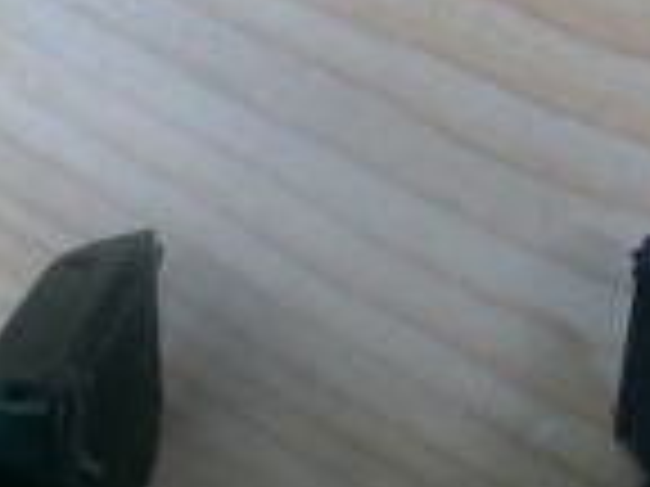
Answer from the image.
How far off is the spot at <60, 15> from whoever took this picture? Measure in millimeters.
127mm.
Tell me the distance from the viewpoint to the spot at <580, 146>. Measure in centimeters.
12.3cm.
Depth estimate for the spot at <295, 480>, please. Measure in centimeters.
10.6cm.
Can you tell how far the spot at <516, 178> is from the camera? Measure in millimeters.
121mm.
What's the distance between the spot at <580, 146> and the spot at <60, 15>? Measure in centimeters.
6.8cm.
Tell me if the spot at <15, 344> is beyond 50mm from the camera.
Yes.
